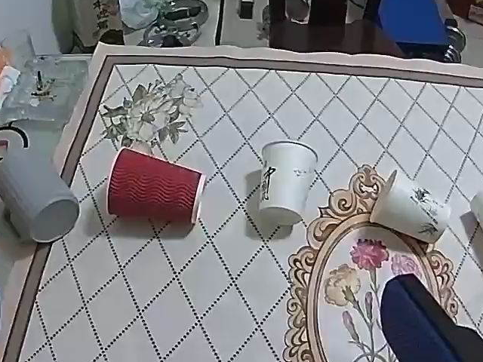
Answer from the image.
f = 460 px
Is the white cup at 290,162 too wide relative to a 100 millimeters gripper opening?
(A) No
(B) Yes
A
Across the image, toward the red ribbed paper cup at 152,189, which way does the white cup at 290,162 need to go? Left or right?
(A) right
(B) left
B
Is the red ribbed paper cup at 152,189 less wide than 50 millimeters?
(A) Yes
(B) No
B
